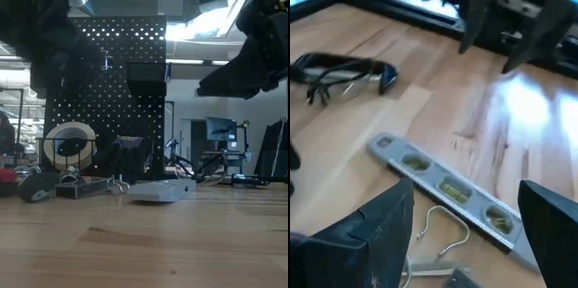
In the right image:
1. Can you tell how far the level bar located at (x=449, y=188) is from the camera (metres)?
0.274 metres
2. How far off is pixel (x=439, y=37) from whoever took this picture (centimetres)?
57.6 centimetres
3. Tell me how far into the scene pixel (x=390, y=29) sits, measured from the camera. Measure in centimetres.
55.6 centimetres
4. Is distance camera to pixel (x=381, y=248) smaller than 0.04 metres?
no
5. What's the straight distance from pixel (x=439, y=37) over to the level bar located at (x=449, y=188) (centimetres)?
41.4 centimetres
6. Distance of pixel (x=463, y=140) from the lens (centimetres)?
34.9 centimetres
